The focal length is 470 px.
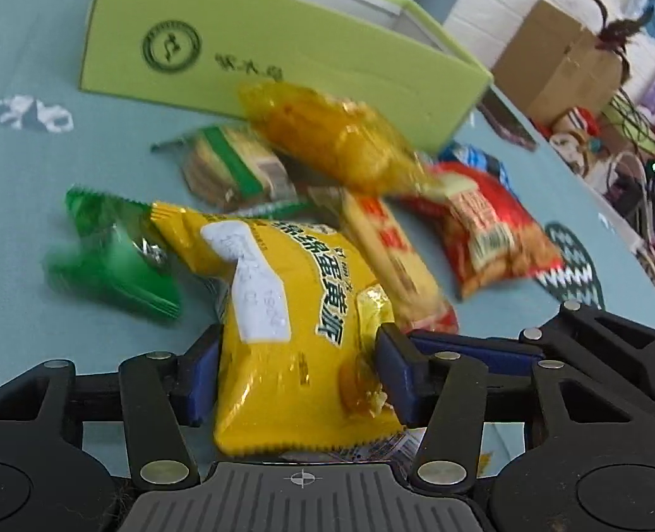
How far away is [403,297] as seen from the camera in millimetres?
224

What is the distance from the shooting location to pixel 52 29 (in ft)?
0.903

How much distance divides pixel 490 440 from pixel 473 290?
0.342 ft

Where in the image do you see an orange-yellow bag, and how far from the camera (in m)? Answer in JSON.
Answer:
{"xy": [337, 139], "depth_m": 0.237}

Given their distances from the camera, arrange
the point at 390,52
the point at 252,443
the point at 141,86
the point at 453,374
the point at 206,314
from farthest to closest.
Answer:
1. the point at 390,52
2. the point at 141,86
3. the point at 206,314
4. the point at 252,443
5. the point at 453,374

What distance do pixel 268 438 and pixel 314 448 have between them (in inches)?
0.69

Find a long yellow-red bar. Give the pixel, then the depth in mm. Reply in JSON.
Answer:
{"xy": [388, 259], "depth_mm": 233}

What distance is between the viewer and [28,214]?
18.1 cm

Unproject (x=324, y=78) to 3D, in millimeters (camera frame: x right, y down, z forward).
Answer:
(-1, -122, 290)

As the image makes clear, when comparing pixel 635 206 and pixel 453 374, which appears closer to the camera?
pixel 453 374

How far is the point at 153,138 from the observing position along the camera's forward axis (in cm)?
25.0

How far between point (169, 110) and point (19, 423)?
0.247 meters

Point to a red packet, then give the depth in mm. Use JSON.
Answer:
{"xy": [482, 227], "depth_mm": 273}

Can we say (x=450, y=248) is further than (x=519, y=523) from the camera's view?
Yes

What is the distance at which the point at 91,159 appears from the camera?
0.714 feet

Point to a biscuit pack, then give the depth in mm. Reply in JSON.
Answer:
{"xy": [236, 164], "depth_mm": 233}

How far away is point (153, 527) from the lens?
0.168 ft

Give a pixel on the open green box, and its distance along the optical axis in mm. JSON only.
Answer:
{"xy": [274, 38], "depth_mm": 257}

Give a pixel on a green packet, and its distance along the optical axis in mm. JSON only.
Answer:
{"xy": [116, 265], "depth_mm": 162}

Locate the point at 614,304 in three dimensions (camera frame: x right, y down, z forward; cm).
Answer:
(27.0, 4.2, 38.5)

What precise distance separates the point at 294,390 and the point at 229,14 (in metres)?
0.212

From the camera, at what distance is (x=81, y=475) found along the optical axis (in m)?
0.058

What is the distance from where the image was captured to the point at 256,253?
0.145 m
